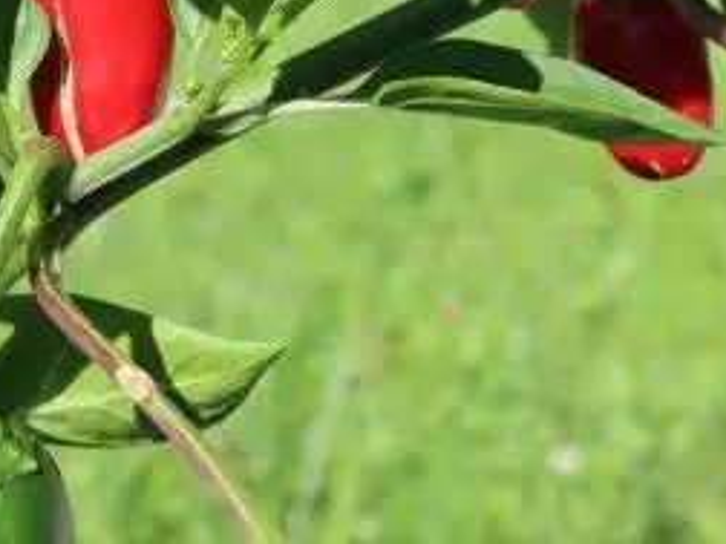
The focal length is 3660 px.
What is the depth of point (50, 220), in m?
0.590
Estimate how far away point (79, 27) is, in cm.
65.1
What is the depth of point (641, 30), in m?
0.708
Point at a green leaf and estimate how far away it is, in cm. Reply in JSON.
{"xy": [522, 93], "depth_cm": 54.9}
